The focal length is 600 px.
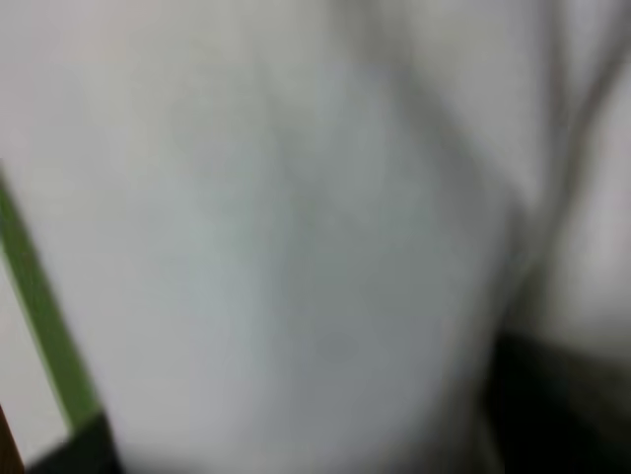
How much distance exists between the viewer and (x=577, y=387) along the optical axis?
0.106 m

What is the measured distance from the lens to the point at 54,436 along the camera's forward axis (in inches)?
3.48

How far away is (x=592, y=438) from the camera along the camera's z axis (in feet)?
0.323

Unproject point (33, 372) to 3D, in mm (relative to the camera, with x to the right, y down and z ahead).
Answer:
(-111, 51, 232)

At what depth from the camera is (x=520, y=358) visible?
0.377ft

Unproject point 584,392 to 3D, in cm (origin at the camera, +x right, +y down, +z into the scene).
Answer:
(4.5, 2.6, 10.4)

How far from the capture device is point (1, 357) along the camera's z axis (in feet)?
0.771

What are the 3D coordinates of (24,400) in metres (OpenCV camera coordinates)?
(-0.115, 0.062, 0.235)

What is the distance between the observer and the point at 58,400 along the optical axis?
0.230 metres

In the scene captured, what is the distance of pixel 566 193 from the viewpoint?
219 millimetres

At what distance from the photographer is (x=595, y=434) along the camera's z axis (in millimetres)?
97

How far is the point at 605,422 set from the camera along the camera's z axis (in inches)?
3.74
